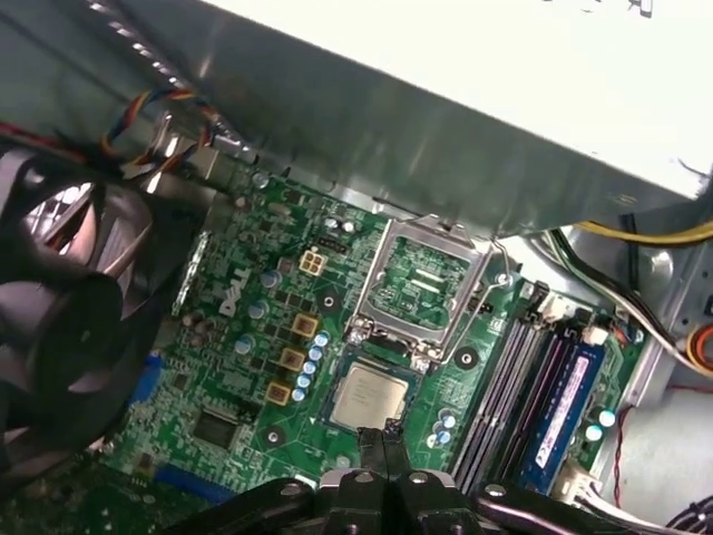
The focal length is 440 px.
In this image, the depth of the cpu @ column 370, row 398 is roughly 21.7 centimeters.
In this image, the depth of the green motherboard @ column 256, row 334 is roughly 22.5 centimeters.
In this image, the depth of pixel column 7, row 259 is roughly 10.0 centimeters.
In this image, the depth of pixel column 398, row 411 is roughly 21.8 centimeters.
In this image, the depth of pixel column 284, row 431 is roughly 22.5 centimeters.
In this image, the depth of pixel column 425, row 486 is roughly 10.5 centimeters.
